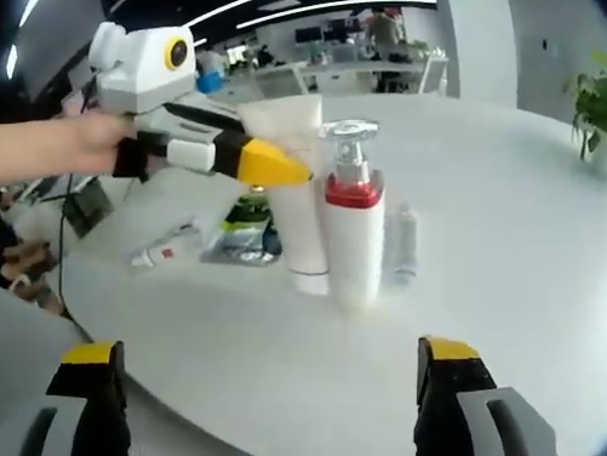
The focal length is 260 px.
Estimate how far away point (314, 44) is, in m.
4.25
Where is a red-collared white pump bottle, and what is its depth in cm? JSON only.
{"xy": [353, 182], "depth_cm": 15.5}
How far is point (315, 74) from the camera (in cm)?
207.4
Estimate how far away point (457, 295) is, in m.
0.20
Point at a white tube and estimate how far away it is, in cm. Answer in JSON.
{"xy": [288, 121], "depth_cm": 15.9}
